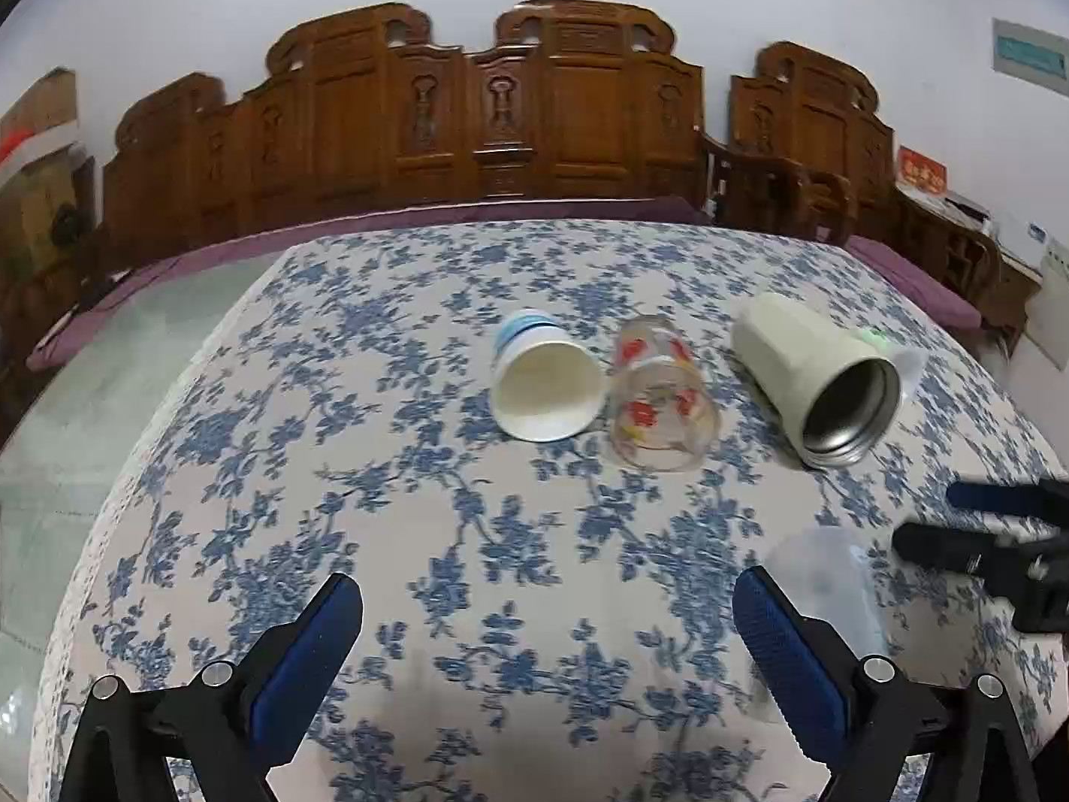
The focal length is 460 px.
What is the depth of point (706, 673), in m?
0.19
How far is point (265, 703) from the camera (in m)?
0.06
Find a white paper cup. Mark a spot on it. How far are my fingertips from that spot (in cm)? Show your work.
Where the fingertips would meet: at (548, 564), depth ≈ 13.1 cm
White paper cup: at (548, 385), depth ≈ 28.2 cm
Forward = object depth − fingertip depth = 28.2 − 13.1 = 15.1 cm
Right of the fingertips ≈ -0.1 cm
Down from the fingertips ≈ -7.0 cm
Straight-line distance = √(forward² + right² + down²) = √(15.1² + (-0.1)² + (-7.0)²) = 16.6 cm
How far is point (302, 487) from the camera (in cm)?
26.5
